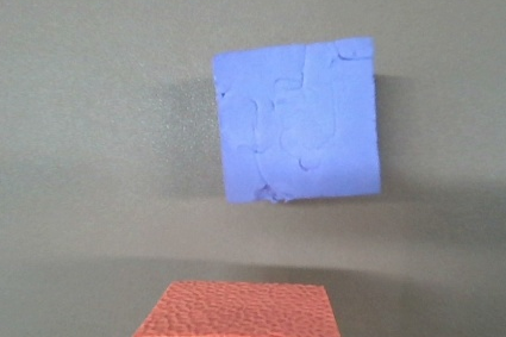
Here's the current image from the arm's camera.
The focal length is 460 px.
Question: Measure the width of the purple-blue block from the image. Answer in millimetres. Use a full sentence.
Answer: A gripper closing on the purple-blue block needs an opening of about 60 millimeters.

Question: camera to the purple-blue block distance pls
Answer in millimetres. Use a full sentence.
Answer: The depth of the purple-blue block is 176 millimeters.

